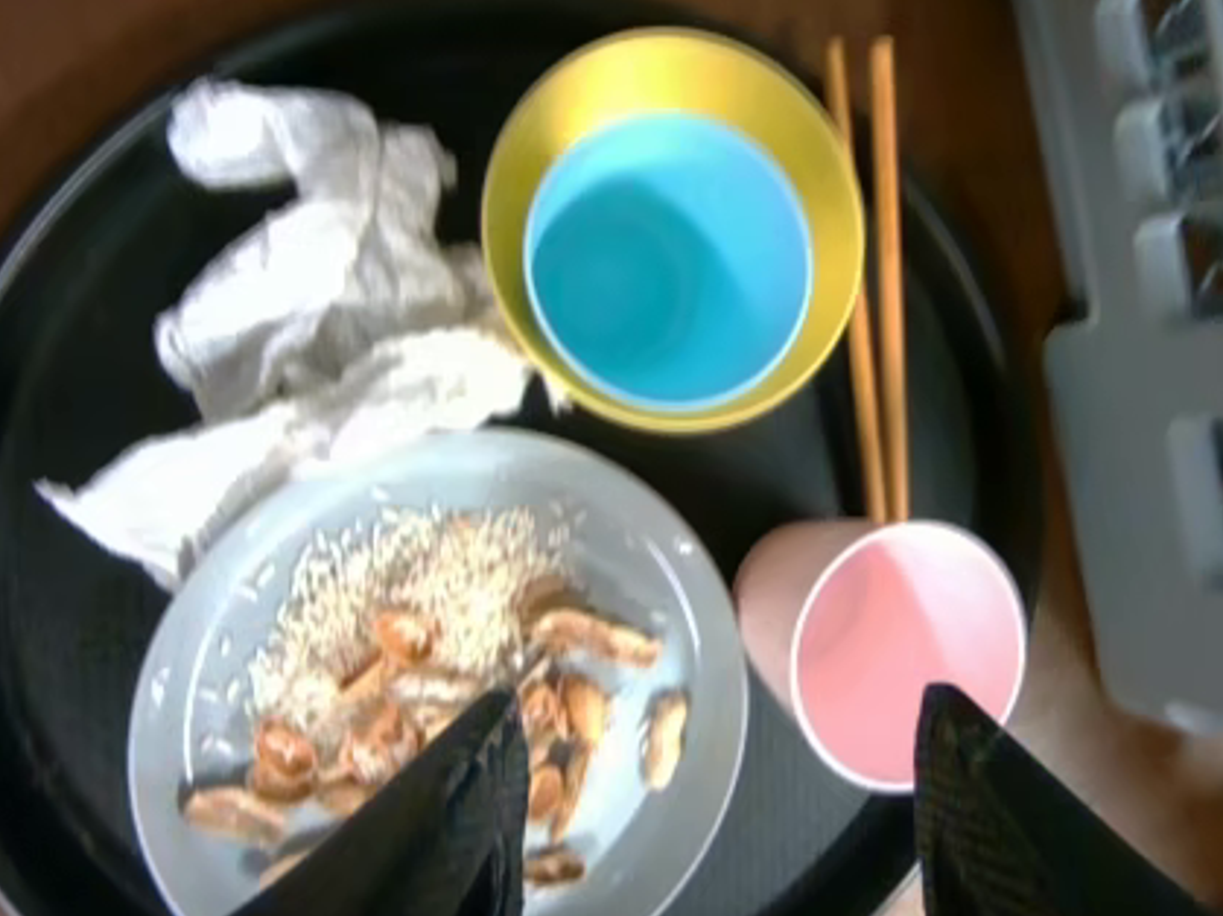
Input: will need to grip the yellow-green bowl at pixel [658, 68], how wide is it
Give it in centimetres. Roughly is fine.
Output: 12 centimetres.
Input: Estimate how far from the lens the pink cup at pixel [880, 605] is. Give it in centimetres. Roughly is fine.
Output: 31 centimetres.
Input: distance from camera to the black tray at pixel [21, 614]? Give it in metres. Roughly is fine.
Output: 0.27 metres.
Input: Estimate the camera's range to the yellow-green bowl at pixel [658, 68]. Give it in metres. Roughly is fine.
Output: 0.29 metres.
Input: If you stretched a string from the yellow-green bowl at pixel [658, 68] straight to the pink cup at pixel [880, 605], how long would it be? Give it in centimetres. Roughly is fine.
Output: 19 centimetres.
